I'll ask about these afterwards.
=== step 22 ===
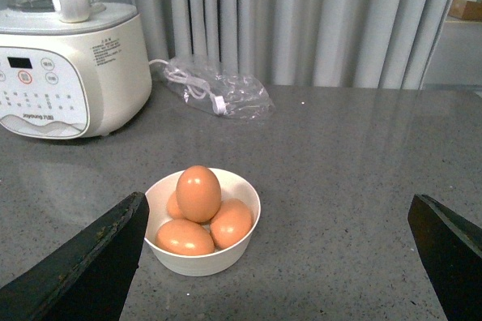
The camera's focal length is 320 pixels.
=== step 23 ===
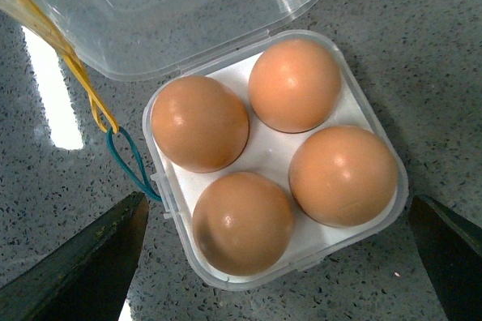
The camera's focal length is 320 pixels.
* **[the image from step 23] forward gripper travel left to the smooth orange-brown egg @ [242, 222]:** 0.9 cm
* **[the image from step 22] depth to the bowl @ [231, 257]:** 28.6 cm
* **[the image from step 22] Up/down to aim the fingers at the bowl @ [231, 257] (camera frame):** Down
